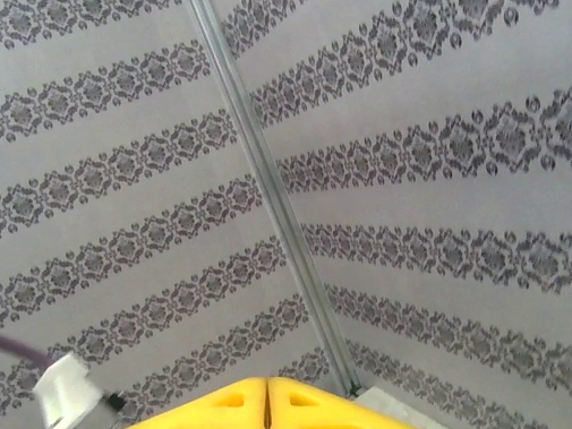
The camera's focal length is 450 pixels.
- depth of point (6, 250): 70.0 cm
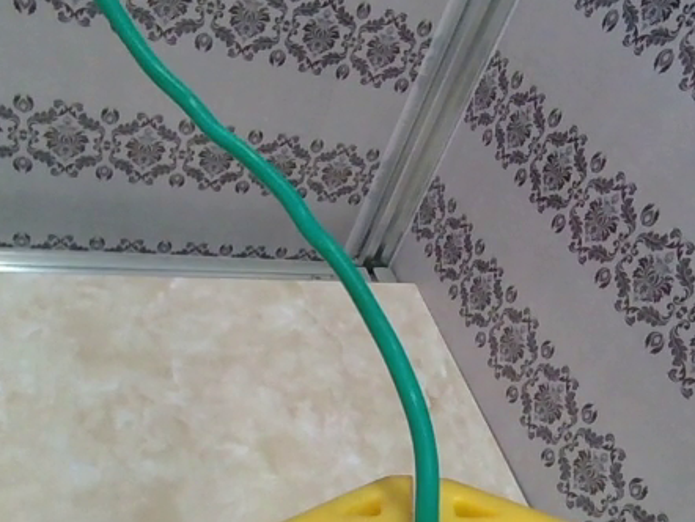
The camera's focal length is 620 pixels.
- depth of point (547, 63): 47.4 cm
